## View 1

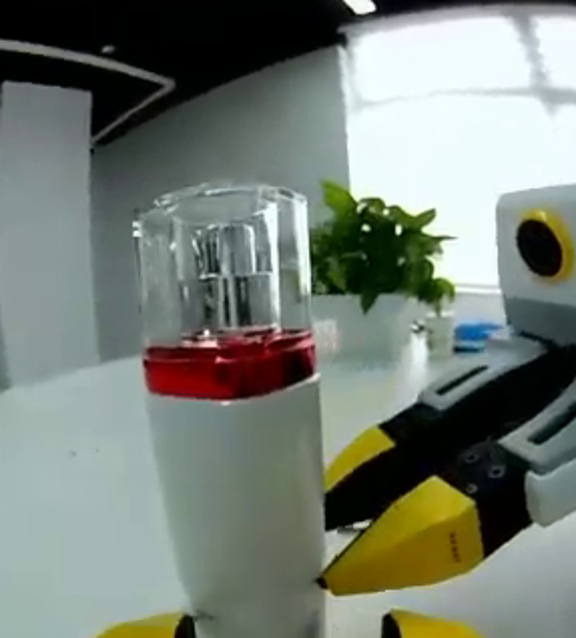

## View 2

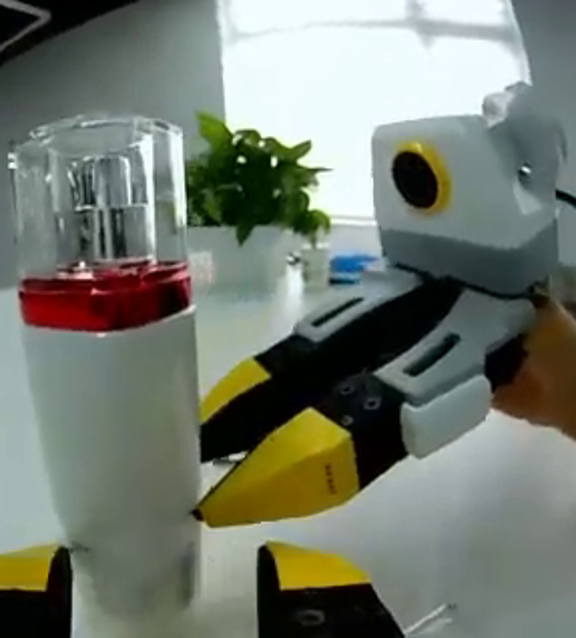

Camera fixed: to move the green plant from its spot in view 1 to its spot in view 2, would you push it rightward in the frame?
no

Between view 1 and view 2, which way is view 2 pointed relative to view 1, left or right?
right

